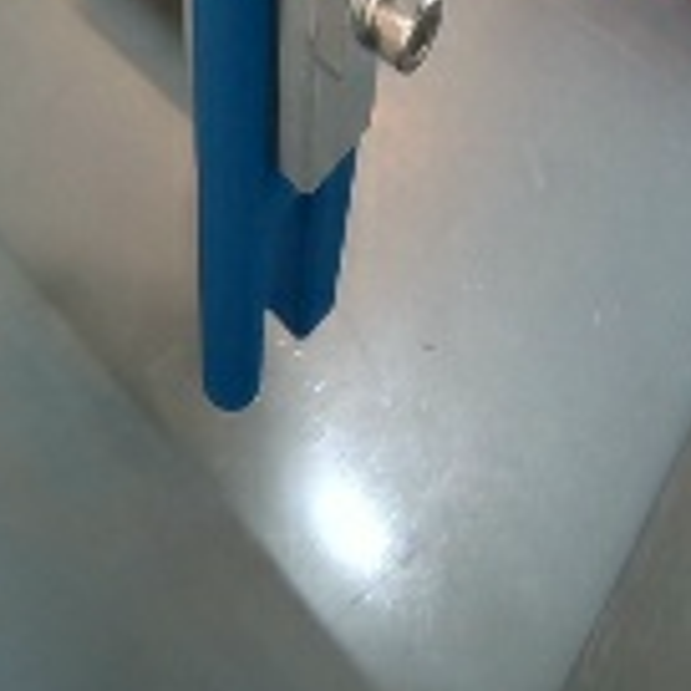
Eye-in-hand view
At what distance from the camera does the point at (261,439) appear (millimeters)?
298 millimeters

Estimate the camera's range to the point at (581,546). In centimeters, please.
29.7 centimeters

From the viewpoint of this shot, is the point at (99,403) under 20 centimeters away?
no

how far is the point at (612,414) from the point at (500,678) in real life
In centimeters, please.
8.9 centimeters

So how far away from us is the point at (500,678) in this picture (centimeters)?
27.9 centimeters

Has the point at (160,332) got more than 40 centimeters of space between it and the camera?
no

